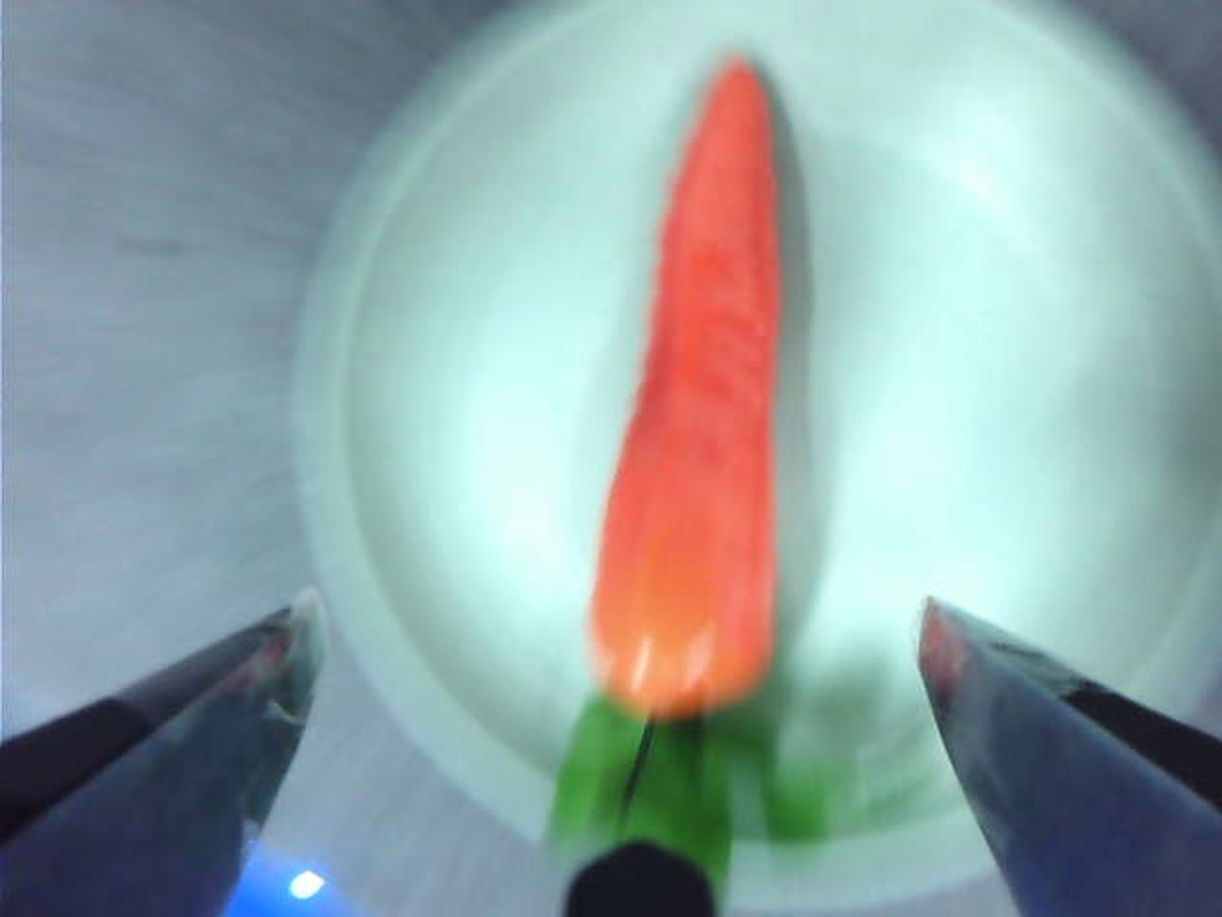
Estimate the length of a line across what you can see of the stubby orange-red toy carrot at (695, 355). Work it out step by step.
Physical span: about 13.6 cm
Edge pixels: (677, 716), (709, 94)
Span in pixels = sqrt((709 - 677)^2 + (716 - 94)^2) = 623 px
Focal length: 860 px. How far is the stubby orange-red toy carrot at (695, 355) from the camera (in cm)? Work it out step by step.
Distance = focal length * physical span / span in pixels = 860 * 13.6 / 623 = 18.8 cm
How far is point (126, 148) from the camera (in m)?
0.25
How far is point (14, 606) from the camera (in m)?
0.27
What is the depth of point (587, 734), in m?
0.20
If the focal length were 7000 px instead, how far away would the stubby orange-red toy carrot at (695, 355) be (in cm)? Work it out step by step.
Distance = focal length * physical span / span in pixels = 7000 * 13.6 / 623 = 152.8 cm
